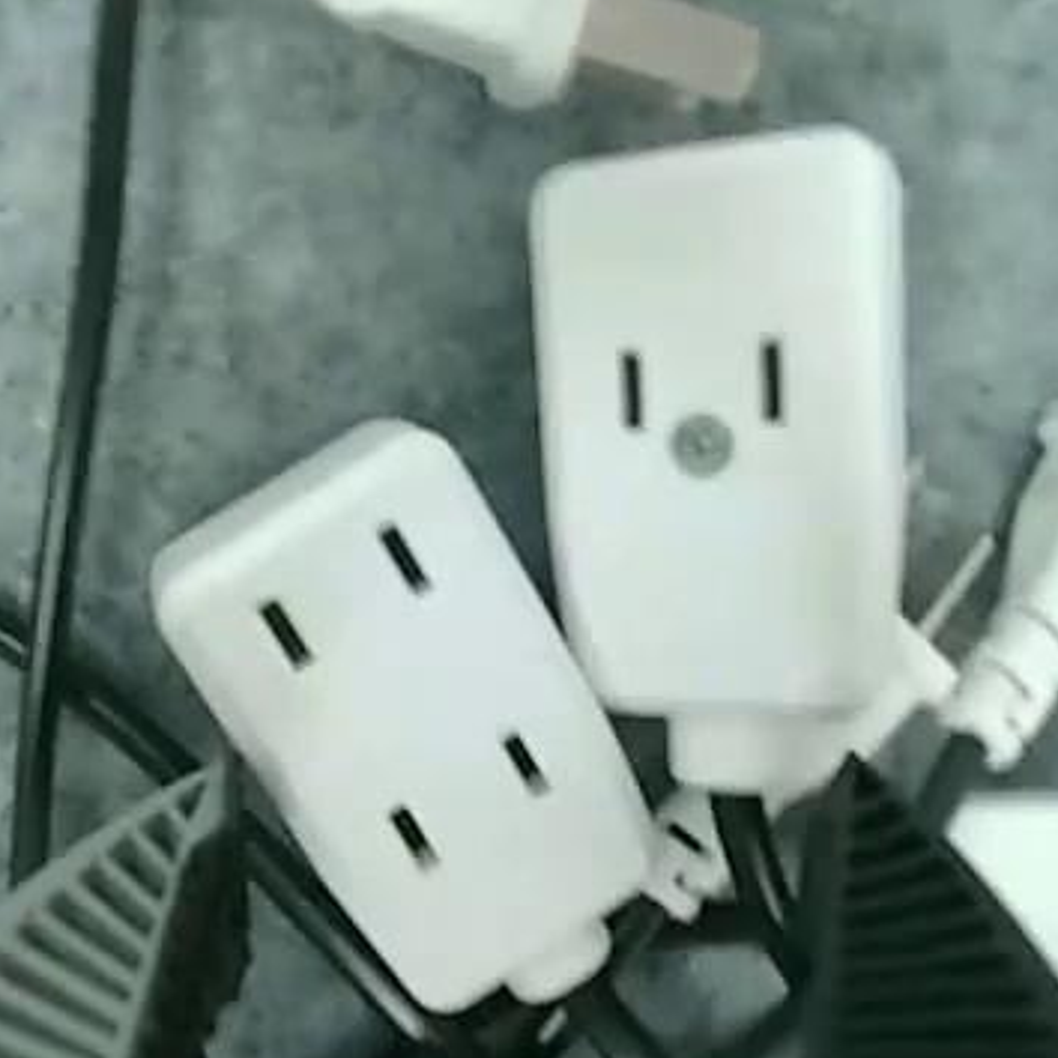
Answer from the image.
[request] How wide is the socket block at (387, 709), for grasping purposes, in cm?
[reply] 3.0 cm
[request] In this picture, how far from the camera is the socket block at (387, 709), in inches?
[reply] 4.7 in
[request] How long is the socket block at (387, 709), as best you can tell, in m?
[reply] 0.056 m
